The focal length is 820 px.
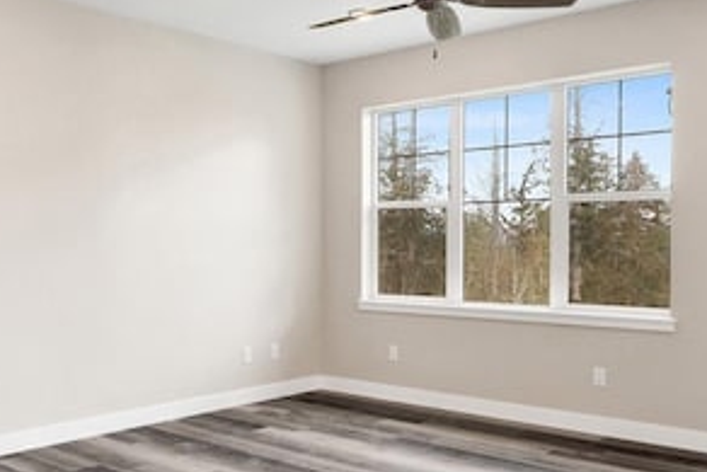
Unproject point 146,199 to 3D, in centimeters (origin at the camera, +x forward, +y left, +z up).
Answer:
(555, 143, 25)

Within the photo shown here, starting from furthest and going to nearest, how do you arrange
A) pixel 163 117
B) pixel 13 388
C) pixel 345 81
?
pixel 345 81
pixel 163 117
pixel 13 388

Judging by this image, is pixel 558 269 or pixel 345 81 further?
pixel 345 81

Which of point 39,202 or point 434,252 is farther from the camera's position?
point 434,252

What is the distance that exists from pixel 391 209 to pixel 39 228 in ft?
9.44

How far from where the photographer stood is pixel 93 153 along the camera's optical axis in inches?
204

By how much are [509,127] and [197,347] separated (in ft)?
9.11

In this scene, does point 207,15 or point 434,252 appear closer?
point 207,15

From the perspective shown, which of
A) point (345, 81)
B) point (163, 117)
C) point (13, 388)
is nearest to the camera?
point (13, 388)

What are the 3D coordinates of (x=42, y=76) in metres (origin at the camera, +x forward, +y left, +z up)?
(4.87, 1.91, 0.98)

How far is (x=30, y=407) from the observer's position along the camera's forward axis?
16.0 feet

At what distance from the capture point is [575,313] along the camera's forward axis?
5508 millimetres

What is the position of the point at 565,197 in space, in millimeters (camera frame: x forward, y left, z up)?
(5663, -1434, 274)

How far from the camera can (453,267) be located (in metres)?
6.31

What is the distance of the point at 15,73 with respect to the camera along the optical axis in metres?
4.72

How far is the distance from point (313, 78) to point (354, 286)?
1799mm

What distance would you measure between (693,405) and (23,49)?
14.8ft

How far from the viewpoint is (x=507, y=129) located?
602 centimetres

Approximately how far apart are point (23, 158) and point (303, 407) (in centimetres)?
276

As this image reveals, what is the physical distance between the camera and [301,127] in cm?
682

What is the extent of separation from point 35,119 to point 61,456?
1992 millimetres

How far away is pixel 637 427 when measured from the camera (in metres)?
5.25

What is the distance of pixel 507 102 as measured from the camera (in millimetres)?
6004
